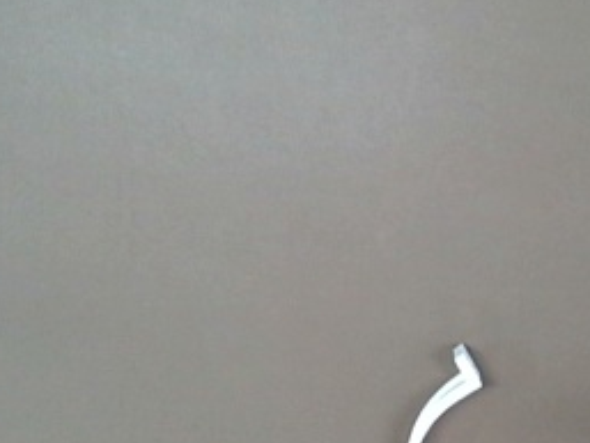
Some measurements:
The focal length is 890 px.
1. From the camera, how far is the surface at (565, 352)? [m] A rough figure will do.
0.57 meters.
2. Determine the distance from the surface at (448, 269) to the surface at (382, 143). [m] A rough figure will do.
0.09 meters.
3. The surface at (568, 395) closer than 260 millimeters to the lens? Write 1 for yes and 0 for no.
0
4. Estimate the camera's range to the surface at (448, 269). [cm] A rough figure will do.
59 centimeters.
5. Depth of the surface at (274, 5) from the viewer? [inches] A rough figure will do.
24 inches.
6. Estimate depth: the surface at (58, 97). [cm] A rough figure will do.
64 centimeters.
